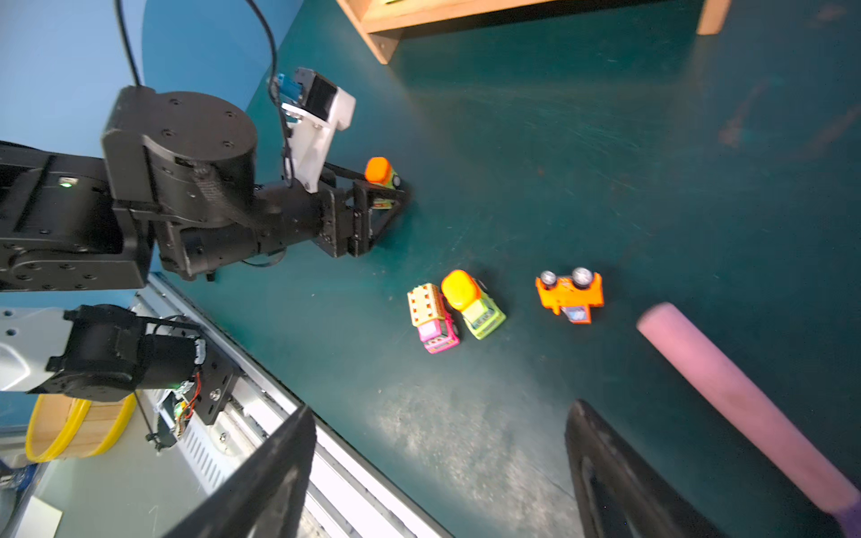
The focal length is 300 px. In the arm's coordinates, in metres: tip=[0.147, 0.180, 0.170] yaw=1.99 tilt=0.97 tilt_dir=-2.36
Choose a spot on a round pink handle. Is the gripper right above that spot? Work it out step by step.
Round pink handle: at (689, 350)
Spot straight below the gripper: (528, 402)
Gap right in the picture ≈ 0.101 m
Gap up in the picture ≈ 0.027 m
Picture right, in the arm's axes = (cos(yaw), sin(yaw)) = (cos(1.99), sin(1.99)) = (-0.407, 0.913)
Picture up, in the arm's axes = (-sin(yaw), cos(yaw)) = (-0.913, -0.407)
Move = gap right × picture right + gap up × picture up = 0.101 × (-0.407, 0.913) + 0.027 × (-0.913, -0.407) = (-0.066, 0.081) m
New position = tip + move = (0.147, 0.180) + (-0.066, 0.081) = (0.081, 0.261) m
Distance to move = √((-0.066)² + 0.081²) = 0.104 m
Lined up (within 0.02 m)? 0.104 ≥ 0.02, so no
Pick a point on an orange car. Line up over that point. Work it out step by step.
Orange car: at (572, 294)
Spot straight below the gripper: (528, 402)
Gap right in the picture ≈ 0.044 m
Gap up in the picture ≈ 0.067 m
Picture right, in the arm's axes = (cos(yaw), sin(yaw)) = (cos(1.99), sin(1.99)) = (-0.407, 0.913)
Picture up, in the arm's axes = (-sin(yaw), cos(yaw)) = (-0.913, -0.407)
Move = gap right × picture right + gap up × picture up = 0.044 × (-0.407, 0.913) + 0.067 × (-0.913, -0.407) = (-0.079, 0.013) m
New position = tip + move = (0.147, 0.180) + (-0.079, 0.013) = (0.068, 0.193) m
Distance to move = √((-0.079)² + 0.013²) = 0.080 m
Lined up to begin with (within 0.02 m)? 0.080 ≥ 0.02, so no
